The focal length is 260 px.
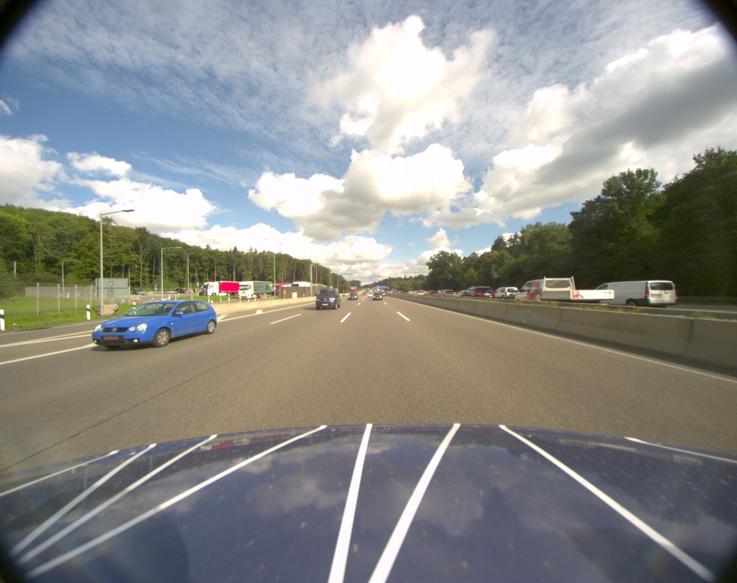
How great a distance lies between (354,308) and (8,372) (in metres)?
20.3

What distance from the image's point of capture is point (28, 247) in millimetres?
77060

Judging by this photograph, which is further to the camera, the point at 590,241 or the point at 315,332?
the point at 590,241

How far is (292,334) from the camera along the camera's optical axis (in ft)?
34.3

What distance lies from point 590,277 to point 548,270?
33.0 feet

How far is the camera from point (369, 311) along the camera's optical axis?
21111 mm

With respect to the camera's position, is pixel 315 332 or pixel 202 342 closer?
pixel 202 342

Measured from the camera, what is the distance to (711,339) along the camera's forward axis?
4.87 m

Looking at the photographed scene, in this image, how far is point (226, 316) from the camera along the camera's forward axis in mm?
20406

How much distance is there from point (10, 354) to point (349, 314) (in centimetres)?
1429

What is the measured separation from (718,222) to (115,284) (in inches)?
2313

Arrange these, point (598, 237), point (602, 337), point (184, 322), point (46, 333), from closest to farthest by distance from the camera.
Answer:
point (602, 337), point (184, 322), point (46, 333), point (598, 237)

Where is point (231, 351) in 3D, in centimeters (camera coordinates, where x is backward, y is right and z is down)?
(-768, -411, 170)

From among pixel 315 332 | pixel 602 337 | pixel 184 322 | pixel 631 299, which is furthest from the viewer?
pixel 631 299

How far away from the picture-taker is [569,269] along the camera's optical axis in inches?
1786

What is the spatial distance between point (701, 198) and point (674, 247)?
541cm

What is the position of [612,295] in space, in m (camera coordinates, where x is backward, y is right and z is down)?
(-11.83, 11.06, 0.06)

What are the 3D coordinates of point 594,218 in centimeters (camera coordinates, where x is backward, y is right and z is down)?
(-3738, 3242, -1097)

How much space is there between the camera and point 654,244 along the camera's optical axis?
34379 mm

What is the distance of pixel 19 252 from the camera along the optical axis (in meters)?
74.5

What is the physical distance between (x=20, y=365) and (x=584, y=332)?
15.5m

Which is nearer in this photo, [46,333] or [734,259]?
[46,333]

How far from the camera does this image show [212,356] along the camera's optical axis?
7.15 meters
